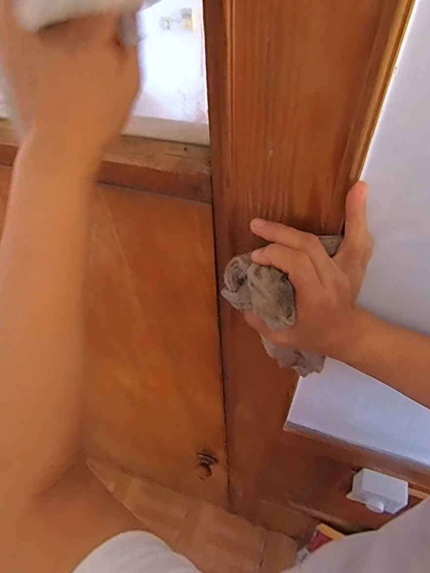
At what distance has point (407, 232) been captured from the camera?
0.328 meters

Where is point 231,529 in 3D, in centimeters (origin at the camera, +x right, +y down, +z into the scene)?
(8.5, 125.9, 194.0)

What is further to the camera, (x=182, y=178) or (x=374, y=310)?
(x=374, y=310)

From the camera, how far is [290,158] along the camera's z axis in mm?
299

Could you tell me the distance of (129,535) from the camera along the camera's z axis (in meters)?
0.214

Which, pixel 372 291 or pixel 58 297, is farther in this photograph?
pixel 372 291

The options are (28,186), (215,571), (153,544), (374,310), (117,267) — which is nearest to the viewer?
(153,544)

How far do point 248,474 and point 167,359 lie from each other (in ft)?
2.354

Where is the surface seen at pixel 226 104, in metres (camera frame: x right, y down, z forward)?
(0.009, -0.140, 0.287)

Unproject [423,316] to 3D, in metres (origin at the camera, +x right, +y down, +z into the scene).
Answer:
(0.221, 0.032, 0.398)

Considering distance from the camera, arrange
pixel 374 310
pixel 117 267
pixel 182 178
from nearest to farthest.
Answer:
1. pixel 182 178
2. pixel 374 310
3. pixel 117 267

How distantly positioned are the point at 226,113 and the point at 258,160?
4.5 centimetres

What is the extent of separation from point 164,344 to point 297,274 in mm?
398

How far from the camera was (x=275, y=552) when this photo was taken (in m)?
1.613

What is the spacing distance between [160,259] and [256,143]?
8.49 inches

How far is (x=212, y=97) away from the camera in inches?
11.30

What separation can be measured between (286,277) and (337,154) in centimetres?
10.4

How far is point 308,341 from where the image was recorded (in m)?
0.364

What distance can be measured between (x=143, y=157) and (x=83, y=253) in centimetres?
15.4

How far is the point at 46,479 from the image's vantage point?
22.2 centimetres

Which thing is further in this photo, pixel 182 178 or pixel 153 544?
pixel 182 178

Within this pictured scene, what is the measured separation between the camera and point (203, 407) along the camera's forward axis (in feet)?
2.776

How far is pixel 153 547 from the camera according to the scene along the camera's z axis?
0.690 feet
